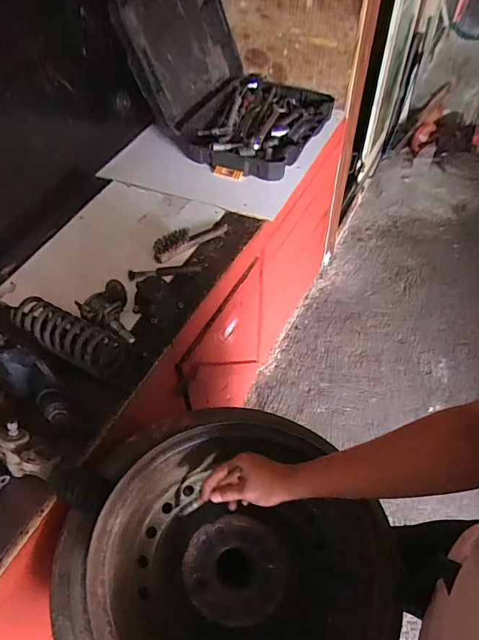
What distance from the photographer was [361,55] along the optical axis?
149.9 centimetres

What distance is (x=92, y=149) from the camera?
130.1cm

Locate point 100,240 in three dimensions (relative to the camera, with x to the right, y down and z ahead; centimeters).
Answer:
(-37.5, -18.9, 116.4)

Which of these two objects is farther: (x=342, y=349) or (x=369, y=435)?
(x=342, y=349)

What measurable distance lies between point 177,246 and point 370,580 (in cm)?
82.6

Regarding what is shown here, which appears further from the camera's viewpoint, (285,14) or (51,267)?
(285,14)

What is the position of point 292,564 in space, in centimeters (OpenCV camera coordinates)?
(8.3, 37.8, 55.9)

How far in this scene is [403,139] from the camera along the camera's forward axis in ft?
8.198

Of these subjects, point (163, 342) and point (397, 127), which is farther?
point (397, 127)

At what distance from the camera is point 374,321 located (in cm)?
178.3

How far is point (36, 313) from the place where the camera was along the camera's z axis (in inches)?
33.95

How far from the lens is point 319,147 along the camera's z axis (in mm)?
1371

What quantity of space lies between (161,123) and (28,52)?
1.181 feet

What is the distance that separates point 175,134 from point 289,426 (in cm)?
95.5

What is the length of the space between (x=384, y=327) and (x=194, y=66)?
44.09 inches

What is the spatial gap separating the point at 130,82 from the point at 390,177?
1.576 m

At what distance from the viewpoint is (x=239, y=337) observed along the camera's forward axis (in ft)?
4.048

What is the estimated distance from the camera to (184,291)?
3.087 feet

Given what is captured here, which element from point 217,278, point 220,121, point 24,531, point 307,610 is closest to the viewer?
point 307,610

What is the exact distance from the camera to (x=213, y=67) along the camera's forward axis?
1479 mm

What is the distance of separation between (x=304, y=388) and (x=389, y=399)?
32.0cm

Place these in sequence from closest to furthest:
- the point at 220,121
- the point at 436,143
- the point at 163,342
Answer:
the point at 163,342, the point at 220,121, the point at 436,143

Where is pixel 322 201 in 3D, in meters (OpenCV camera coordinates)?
(0.304, -0.401, 1.679)
